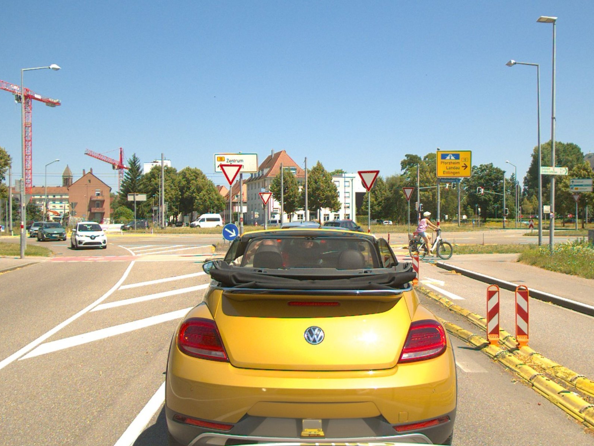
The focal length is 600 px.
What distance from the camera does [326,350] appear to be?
3221mm

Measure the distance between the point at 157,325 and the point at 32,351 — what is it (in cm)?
201

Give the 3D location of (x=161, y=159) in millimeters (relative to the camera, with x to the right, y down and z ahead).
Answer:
(-15861, -7096, 70659)

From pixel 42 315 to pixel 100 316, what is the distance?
113 centimetres

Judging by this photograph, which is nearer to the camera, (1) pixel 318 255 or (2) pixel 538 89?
(1) pixel 318 255

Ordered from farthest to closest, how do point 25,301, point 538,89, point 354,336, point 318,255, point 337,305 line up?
point 538,89
point 25,301
point 318,255
point 337,305
point 354,336

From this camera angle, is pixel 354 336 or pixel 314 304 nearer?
pixel 354 336

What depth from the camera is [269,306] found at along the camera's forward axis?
3457 mm

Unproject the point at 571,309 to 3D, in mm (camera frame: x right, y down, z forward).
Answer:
(4914, 1484, 10607)

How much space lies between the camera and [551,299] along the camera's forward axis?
12.0m

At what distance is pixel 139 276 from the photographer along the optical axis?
685 inches

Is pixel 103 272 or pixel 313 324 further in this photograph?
pixel 103 272

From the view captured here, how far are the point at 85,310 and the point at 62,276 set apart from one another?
851 centimetres

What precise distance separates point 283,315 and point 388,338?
0.60 m

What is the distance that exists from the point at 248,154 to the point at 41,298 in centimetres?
1372

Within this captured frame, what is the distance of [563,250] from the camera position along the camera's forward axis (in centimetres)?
1949

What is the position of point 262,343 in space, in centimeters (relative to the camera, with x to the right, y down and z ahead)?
(-19, 63, 327)

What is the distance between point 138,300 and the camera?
12.0 m

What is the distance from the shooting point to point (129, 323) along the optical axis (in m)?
9.11

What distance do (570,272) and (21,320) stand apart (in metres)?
13.2

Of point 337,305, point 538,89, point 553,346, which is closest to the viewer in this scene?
point 337,305

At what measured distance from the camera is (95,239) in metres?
35.7

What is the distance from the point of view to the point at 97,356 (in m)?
6.92
